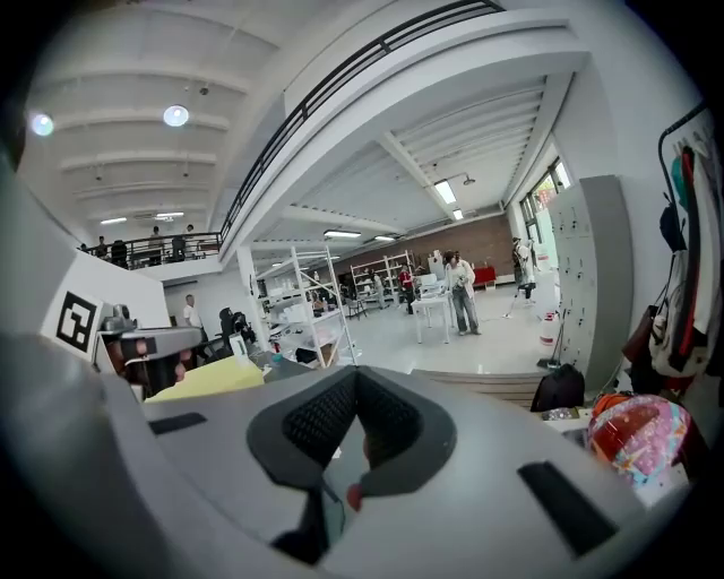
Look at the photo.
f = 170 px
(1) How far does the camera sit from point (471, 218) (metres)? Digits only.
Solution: 4.66
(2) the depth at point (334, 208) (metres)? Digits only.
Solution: 3.33
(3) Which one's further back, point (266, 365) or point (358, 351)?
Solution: point (358, 351)
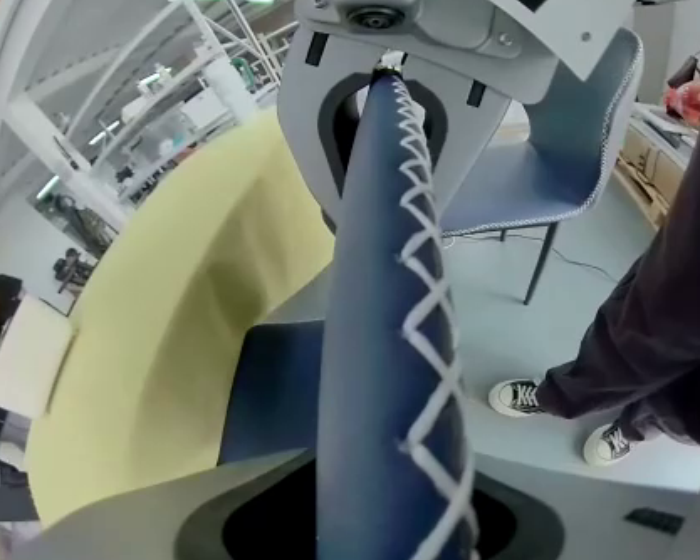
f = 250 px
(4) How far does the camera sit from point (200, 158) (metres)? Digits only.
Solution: 0.80
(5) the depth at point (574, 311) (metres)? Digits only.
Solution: 0.73
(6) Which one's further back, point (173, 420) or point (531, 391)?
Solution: point (531, 391)
